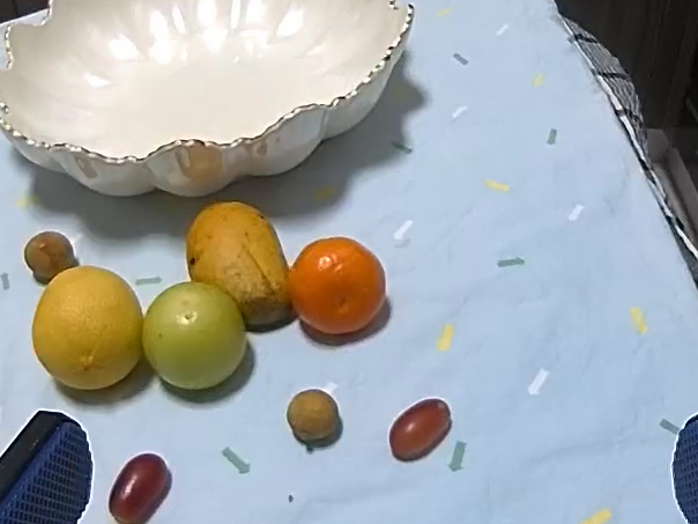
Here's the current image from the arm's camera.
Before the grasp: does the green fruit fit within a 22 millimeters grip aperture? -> No
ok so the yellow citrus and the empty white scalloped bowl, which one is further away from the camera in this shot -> The empty white scalloped bowl
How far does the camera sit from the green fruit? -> About 294 millimeters
